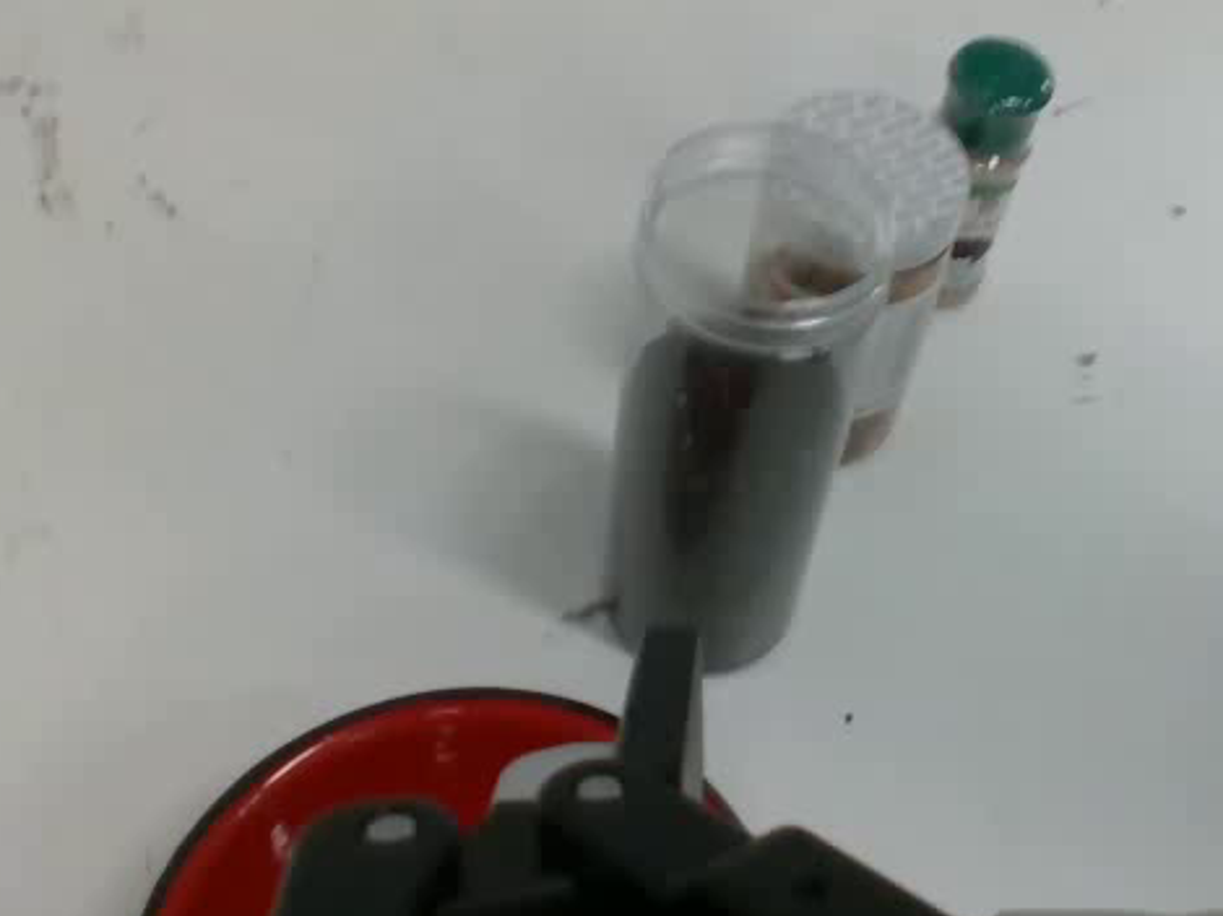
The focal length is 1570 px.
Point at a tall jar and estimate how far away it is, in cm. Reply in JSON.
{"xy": [719, 282], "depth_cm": 37.5}
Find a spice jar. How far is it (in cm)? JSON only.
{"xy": [914, 160], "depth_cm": 47.4}
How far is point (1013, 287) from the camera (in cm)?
61.2
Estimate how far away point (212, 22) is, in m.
0.64
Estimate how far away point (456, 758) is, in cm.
41.6
